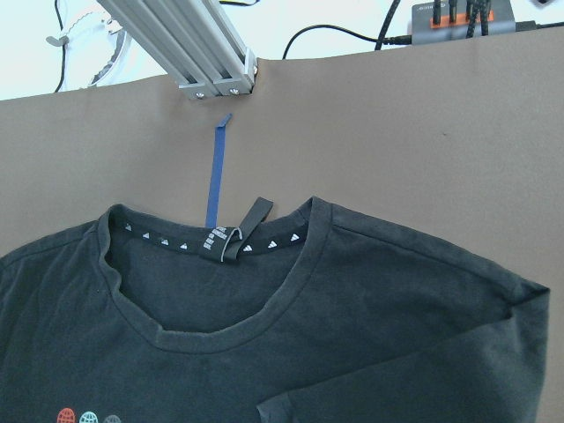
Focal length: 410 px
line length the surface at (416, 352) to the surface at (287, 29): 39.4 cm
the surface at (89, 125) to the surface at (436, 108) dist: 32.9 cm
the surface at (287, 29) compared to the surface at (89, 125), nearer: the surface at (89, 125)
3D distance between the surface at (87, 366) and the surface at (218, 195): 17.9 cm
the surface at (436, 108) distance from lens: 31.1 cm
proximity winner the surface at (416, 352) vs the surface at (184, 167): the surface at (416, 352)
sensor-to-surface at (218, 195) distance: 34.8 cm
